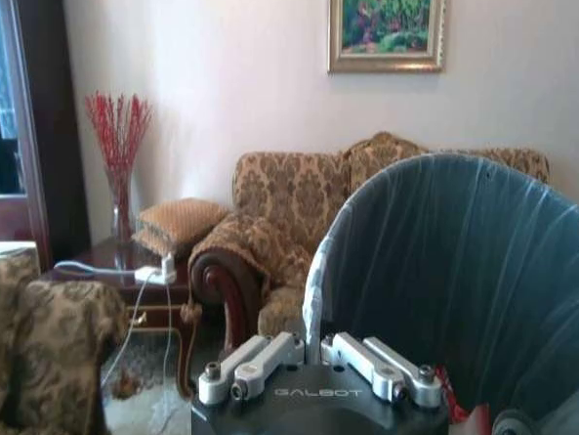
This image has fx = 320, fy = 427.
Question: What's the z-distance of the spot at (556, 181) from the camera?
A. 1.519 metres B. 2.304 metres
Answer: B

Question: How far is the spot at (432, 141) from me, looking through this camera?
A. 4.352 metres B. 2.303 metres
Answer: B

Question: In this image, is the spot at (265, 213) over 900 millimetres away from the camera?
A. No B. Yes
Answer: B

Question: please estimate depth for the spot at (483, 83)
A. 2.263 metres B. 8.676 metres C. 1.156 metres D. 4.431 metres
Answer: A

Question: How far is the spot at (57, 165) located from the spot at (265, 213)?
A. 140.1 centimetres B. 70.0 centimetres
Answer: A

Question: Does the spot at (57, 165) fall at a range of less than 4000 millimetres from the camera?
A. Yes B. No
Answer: A

